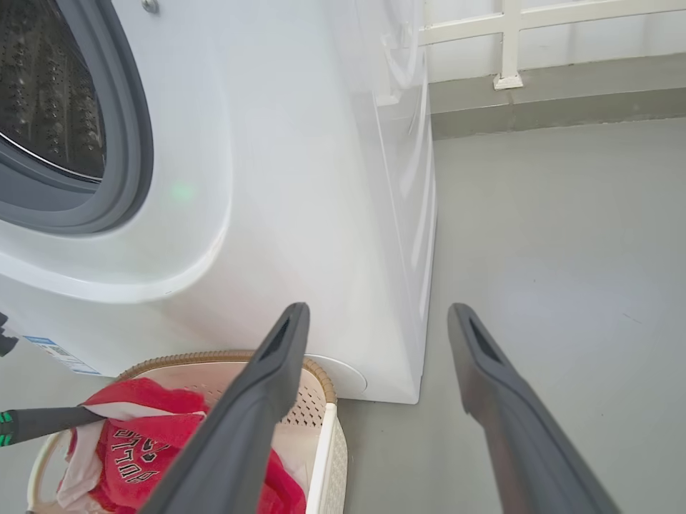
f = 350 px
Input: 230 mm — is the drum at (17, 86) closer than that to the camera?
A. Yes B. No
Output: B. No
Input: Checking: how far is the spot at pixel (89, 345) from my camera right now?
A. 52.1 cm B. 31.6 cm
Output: A. 52.1 cm
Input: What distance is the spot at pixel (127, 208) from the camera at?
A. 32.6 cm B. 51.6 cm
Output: A. 32.6 cm
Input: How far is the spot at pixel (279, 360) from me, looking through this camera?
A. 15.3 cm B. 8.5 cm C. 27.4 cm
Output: B. 8.5 cm
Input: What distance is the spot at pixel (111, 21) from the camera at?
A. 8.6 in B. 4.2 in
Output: A. 8.6 in
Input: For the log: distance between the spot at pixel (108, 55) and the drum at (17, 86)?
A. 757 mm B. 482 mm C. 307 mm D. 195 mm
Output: B. 482 mm
